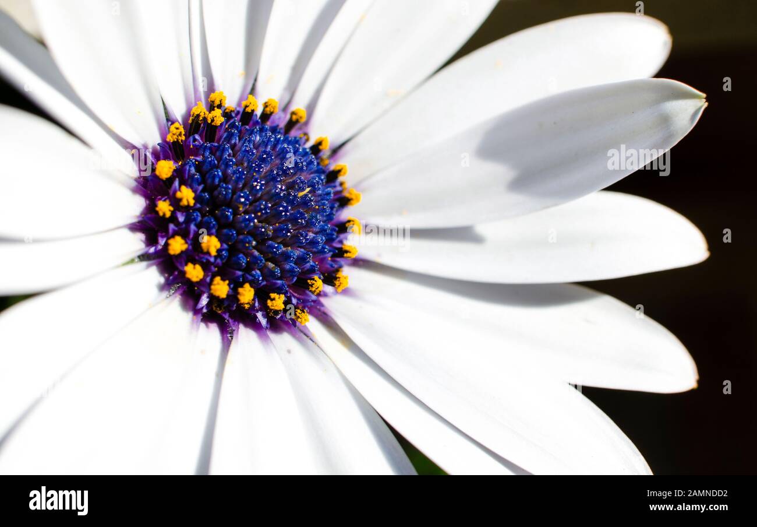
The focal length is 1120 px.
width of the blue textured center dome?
About 1.4 centimetres.
